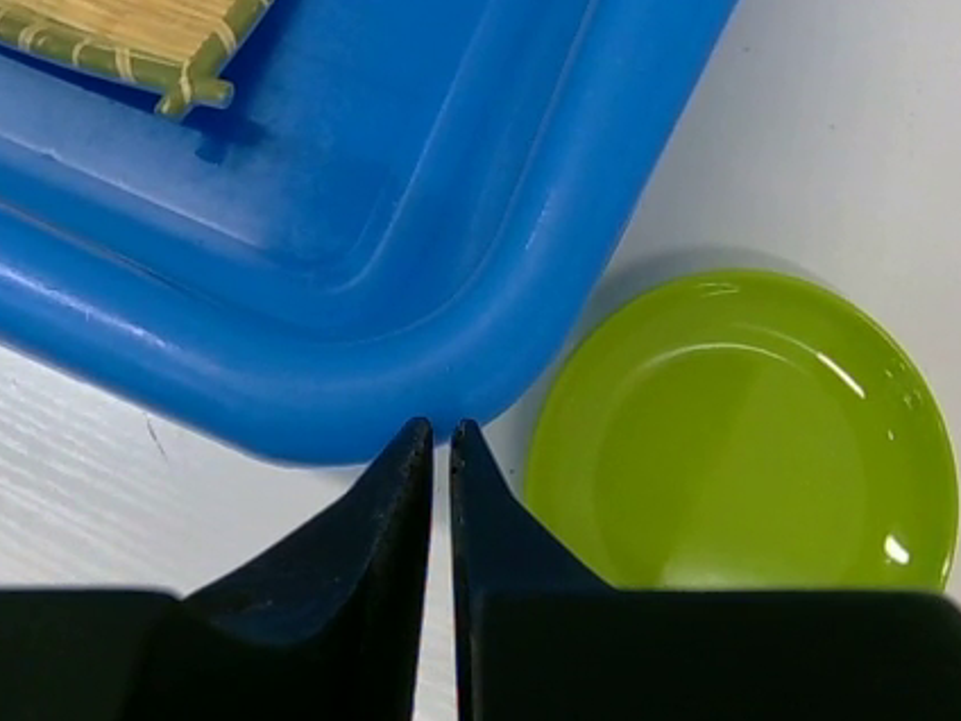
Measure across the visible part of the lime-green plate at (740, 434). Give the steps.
True span ≈ 14.5 cm
Edge pixels: (538, 427), (944, 430)
Apparent span = √((944 − 538)² + (430 − 427)²) = 406 px
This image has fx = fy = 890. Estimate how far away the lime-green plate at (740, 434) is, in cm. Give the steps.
Distance = focal length × true span ÷ apparent span = 890 × 14.5 ÷ 406 = 31.8 cm
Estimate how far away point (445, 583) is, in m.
0.08
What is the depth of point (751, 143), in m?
0.33
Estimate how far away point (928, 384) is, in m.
0.33
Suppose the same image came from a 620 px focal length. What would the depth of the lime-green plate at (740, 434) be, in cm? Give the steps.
Distance = focal length × true span ÷ apparent span = 620 × 14.5 ÷ 406 = 22.1 cm
